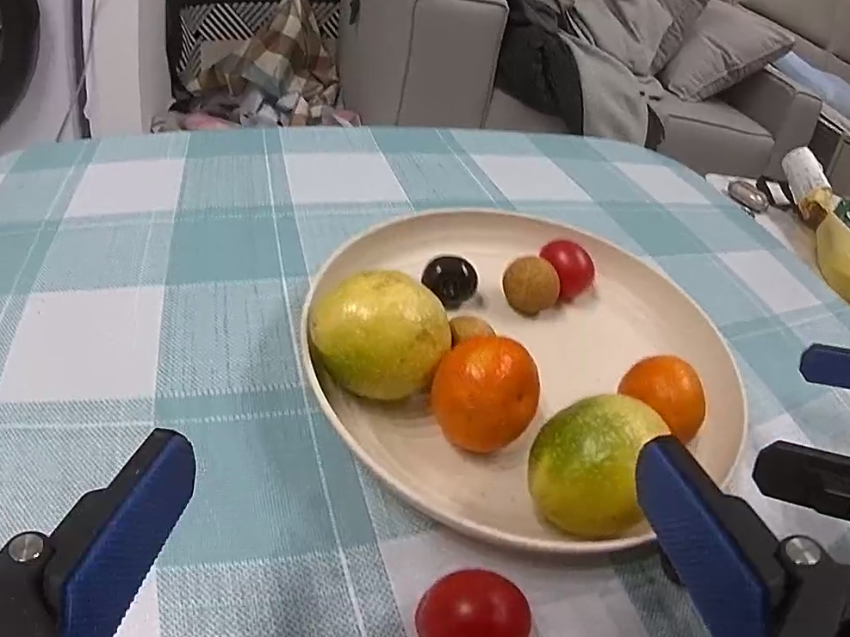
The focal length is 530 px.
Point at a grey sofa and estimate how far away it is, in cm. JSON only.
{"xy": [431, 46], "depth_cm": 87.7}
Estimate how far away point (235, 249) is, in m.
0.276
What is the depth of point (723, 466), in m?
0.170
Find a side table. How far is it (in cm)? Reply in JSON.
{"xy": [798, 238], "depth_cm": 65.0}
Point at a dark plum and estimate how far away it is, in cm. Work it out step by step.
Pixel: (450, 281)
Opposite edges: (432, 259), (471, 299)
Size in the image = √((471 − 432)² + (299 − 259)²) = 56 px
Real size ≈ 2.7 cm
Distance from the camera = focal length × real size / size in the image = 530 × 2.7 / 56 = 25.6 cm
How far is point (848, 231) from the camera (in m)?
0.513
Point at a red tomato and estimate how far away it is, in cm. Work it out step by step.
Pixel: (568, 269)
Opposite edges: (558, 238), (581, 295)
Size in the image = √((581 − 558)² + (295 − 238)²) = 61 px
Real size ≈ 3.2 cm
Distance from the camera = focal length × real size / size in the image = 530 × 3.2 / 61 = 27.8 cm
